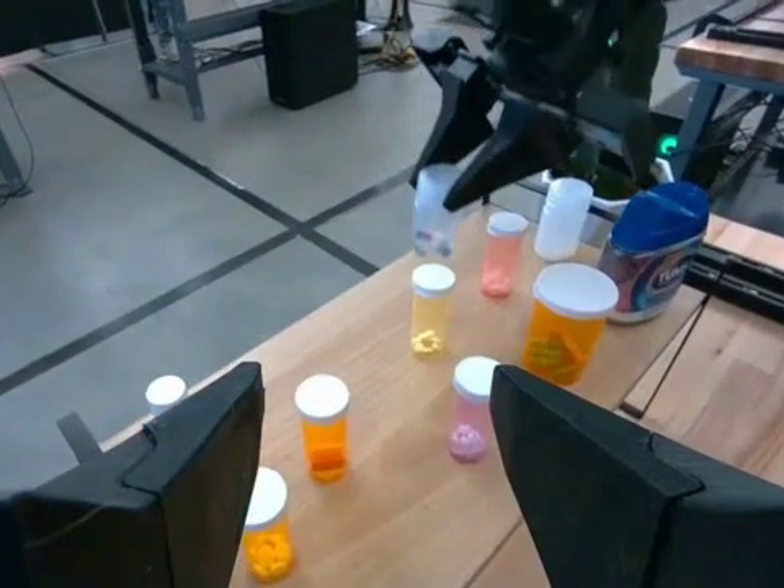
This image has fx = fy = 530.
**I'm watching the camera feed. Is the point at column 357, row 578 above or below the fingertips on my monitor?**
below

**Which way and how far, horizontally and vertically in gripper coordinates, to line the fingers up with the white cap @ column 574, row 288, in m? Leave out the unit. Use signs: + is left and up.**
[-0.126, -0.045]

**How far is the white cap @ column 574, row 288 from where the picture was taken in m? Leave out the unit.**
0.309

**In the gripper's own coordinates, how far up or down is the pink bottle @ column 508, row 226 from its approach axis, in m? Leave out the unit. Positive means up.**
-0.024

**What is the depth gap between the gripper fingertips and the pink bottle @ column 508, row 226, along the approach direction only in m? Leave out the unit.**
0.270

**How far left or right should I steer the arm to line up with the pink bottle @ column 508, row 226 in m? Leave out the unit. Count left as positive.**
-0.107

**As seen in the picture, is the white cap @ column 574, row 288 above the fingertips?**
yes

